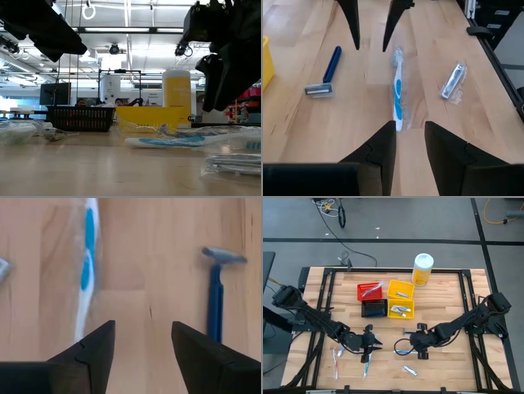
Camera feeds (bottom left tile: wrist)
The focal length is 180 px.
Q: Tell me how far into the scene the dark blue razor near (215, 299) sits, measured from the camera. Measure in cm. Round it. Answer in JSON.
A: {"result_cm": 15}
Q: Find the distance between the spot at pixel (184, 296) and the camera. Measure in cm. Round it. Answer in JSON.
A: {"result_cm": 16}
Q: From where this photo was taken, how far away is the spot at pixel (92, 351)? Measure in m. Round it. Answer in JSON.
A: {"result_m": 0.07}
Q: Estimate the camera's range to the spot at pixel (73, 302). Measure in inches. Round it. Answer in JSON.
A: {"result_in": 6}
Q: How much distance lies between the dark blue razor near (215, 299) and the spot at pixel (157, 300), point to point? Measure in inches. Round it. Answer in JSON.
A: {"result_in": 2}
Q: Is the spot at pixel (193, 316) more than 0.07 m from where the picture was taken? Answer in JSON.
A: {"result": true}
